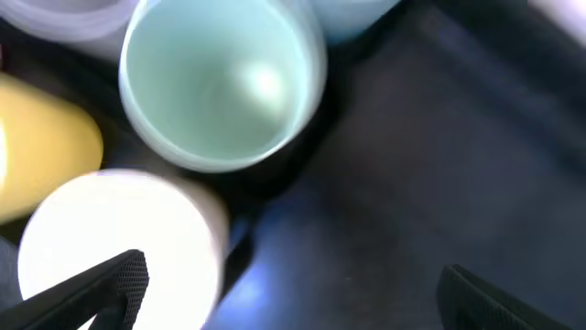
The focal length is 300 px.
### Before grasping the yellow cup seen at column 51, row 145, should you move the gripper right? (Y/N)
N

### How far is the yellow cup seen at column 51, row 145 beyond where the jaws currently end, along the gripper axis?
0.059 m

